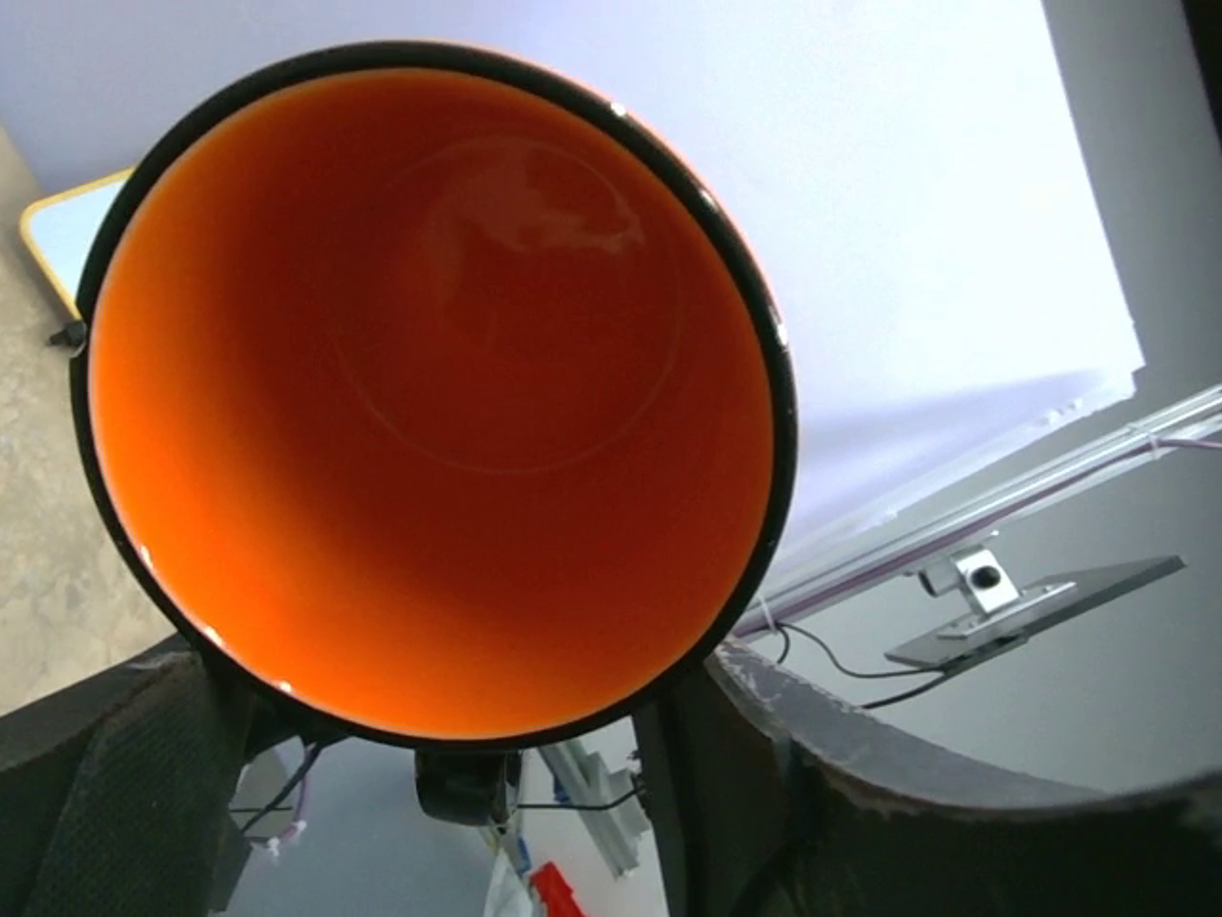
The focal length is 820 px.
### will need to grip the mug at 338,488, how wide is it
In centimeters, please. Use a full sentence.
The mug at 338,488 measures 7.9 centimeters across.

